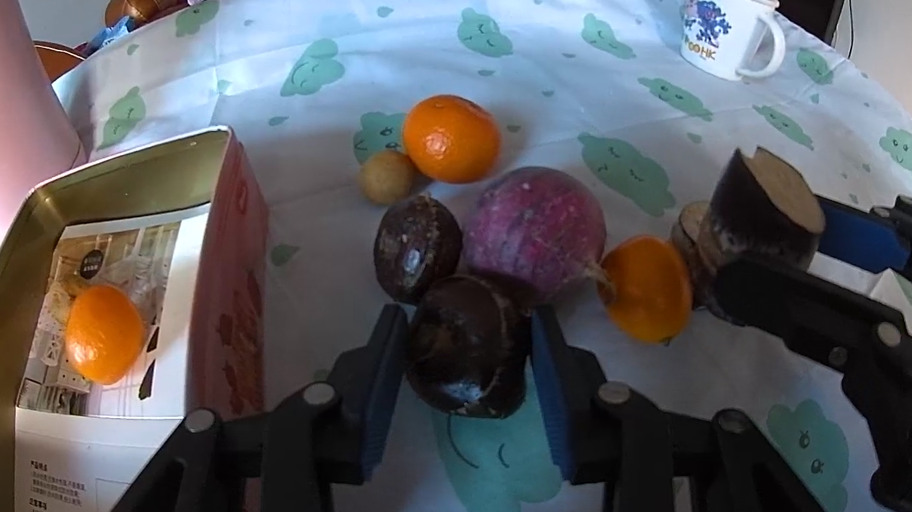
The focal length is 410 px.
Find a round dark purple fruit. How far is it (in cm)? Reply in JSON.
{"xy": [469, 340], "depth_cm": 10.8}
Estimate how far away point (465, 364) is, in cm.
10.6
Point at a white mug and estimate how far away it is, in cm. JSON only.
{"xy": [729, 15], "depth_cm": 27.9}
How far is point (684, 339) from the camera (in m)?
0.140
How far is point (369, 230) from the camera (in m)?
0.176
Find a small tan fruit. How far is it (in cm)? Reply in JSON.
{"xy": [387, 175], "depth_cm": 17.6}
